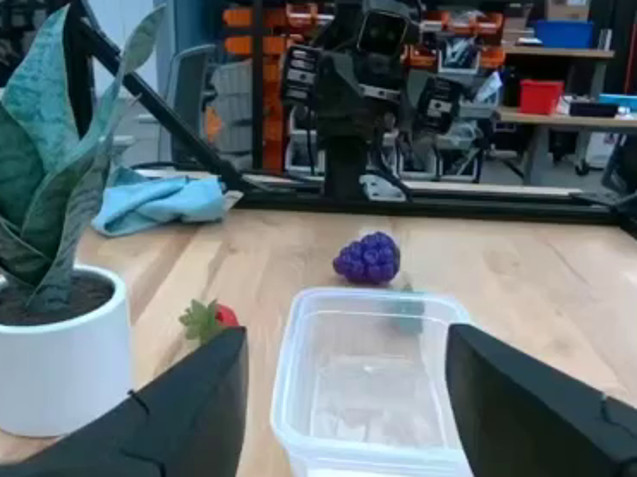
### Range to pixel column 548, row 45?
about 4057 mm

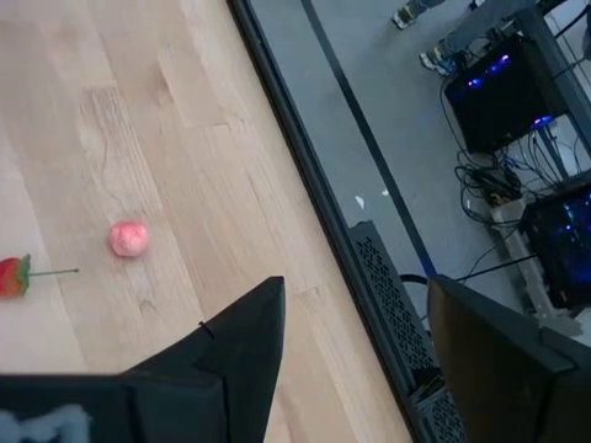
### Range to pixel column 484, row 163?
about 2309 mm

